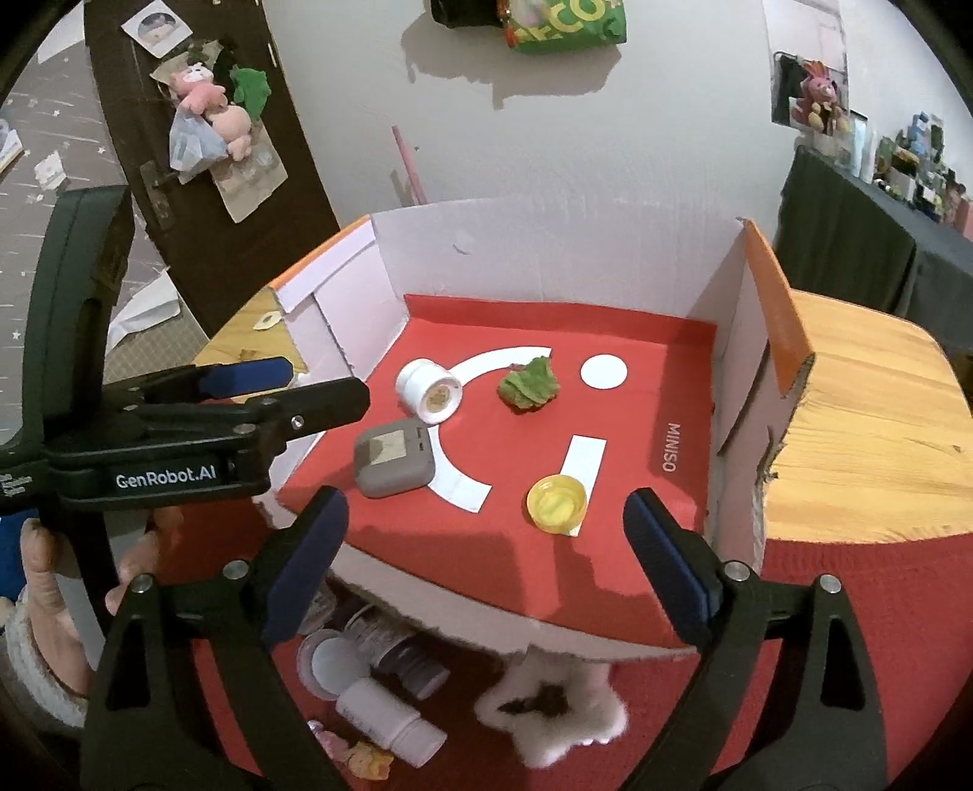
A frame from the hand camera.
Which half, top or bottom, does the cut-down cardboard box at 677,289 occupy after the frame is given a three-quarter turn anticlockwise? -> bottom
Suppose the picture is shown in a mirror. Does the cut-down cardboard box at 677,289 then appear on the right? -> no
